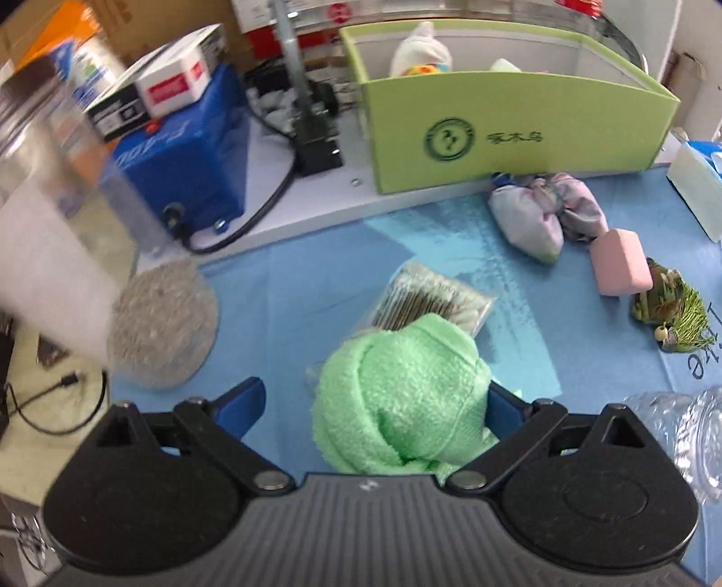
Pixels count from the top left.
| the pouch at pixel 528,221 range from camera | 7.6 inches |
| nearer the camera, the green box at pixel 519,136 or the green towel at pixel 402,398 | the green towel |
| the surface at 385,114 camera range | 6.8 inches |
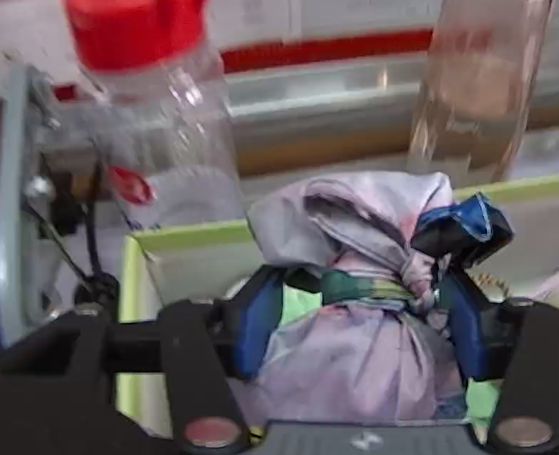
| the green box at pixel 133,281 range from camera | 8.4 inches |
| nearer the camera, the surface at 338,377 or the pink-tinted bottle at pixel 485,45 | the surface at 338,377 |
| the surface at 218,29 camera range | 11.8 inches |
